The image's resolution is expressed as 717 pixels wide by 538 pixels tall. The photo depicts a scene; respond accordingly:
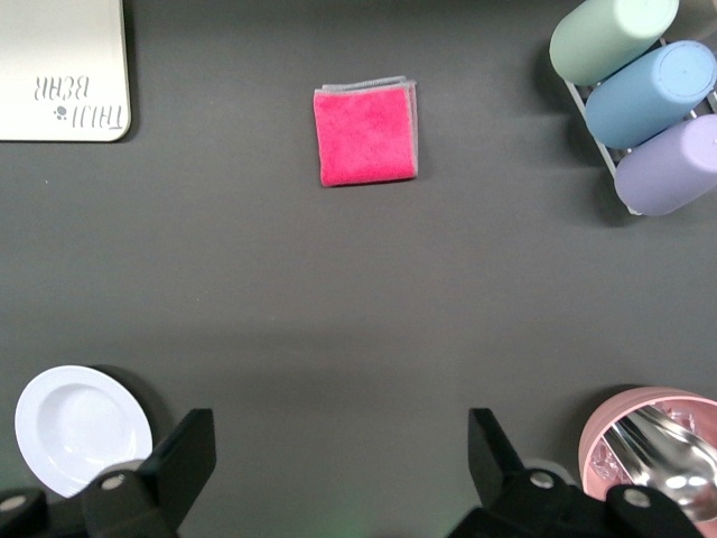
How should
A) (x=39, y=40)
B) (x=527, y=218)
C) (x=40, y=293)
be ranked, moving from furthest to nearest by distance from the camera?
1. (x=40, y=293)
2. (x=39, y=40)
3. (x=527, y=218)

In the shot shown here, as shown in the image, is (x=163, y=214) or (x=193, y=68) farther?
(x=163, y=214)

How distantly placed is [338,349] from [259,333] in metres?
0.12

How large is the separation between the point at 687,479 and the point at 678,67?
456mm

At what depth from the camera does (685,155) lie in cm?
36.9

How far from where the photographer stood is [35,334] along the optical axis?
26.17 inches

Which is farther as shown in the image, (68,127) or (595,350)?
(68,127)

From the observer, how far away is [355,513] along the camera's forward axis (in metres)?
0.64

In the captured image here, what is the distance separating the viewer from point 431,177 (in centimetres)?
54.4

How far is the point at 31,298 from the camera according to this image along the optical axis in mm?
654

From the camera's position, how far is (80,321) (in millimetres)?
649

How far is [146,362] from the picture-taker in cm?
64.6

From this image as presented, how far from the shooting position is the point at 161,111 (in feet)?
1.89

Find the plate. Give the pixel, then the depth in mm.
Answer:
(80, 427), 669 mm

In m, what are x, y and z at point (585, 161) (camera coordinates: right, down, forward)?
(0.268, -0.131, 0.518)

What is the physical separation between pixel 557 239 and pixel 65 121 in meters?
0.68

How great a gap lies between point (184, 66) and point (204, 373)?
1.392 feet

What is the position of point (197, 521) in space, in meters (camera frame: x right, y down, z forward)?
(-0.262, 0.400, 0.684)
